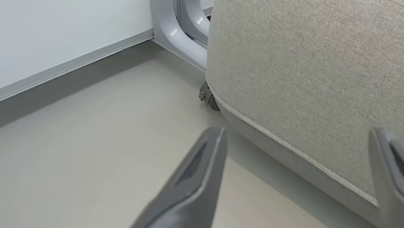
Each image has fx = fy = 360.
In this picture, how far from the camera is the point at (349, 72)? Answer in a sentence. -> The distance from the camera to the point at (349, 72) comes out to 0.33 m.
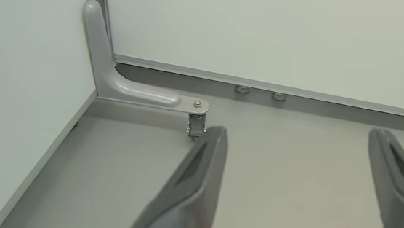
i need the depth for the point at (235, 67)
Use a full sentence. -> Measured from the camera, the point at (235, 67) is 0.78 m away.
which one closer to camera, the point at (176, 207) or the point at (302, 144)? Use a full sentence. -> Measured from the camera, the closer of the point at (176, 207) and the point at (302, 144) is the point at (176, 207).
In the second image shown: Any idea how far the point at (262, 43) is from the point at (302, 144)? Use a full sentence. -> The point at (262, 43) and the point at (302, 144) are 0.23 m apart.
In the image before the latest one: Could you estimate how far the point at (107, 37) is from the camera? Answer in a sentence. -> The distance from the camera to the point at (107, 37) comes out to 0.66 m.
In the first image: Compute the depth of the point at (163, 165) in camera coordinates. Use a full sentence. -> From the lens, the point at (163, 165) is about 0.57 m away.
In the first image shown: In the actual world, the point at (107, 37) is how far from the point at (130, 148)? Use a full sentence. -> The segment joining the point at (107, 37) and the point at (130, 148) has a length of 0.20 m.
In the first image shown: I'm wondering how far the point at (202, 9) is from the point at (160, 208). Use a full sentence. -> As the crow flies, the point at (160, 208) to the point at (202, 9) is 0.75 m.
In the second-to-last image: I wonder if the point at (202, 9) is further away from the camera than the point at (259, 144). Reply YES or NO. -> YES
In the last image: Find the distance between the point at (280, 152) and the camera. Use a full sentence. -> From where the picture was taken, the point at (280, 152) is about 0.73 m away.
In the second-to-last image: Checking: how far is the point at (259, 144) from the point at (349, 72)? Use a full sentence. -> The point at (349, 72) lies at a distance from the point at (259, 144) of about 0.21 m.
